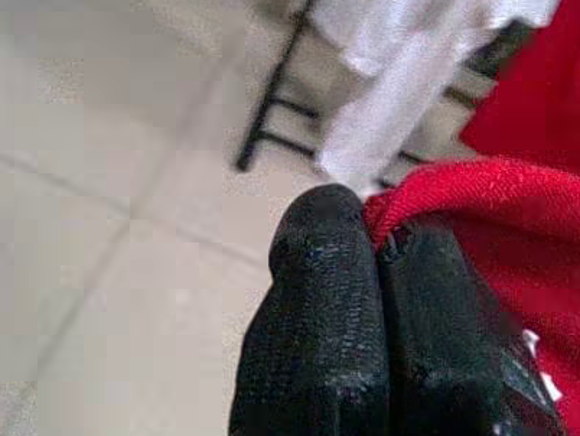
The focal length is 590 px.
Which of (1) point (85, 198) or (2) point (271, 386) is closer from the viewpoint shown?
(2) point (271, 386)

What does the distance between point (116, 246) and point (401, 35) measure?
57.9 cm

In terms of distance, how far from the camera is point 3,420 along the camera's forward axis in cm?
75.7

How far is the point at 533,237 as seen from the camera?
101mm

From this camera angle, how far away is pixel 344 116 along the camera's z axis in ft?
3.73

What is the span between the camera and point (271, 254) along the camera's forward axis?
0.252ft

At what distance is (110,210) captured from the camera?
96.6 centimetres

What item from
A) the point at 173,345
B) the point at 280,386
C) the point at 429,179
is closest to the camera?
the point at 280,386

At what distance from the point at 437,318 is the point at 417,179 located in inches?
1.02

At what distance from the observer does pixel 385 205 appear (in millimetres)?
83

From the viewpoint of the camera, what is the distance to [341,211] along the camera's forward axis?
3.07 inches

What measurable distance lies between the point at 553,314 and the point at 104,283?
85.6cm

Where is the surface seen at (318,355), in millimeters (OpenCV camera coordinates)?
(3, 13, 58)

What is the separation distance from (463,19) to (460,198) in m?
0.92

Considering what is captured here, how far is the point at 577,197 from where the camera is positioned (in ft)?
0.30

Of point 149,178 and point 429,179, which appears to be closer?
point 429,179

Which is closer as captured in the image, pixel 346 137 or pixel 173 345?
pixel 173 345

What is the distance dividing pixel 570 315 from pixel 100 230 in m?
0.90

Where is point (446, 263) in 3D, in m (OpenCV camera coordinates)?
(0.019, 0.006, 0.073)

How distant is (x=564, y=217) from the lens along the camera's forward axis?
0.09m

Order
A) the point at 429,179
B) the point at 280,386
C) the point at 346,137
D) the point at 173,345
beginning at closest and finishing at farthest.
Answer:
the point at 280,386, the point at 429,179, the point at 173,345, the point at 346,137

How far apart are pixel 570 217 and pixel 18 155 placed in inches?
38.82

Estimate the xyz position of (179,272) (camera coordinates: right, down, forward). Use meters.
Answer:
(-0.172, 0.083, 0.948)
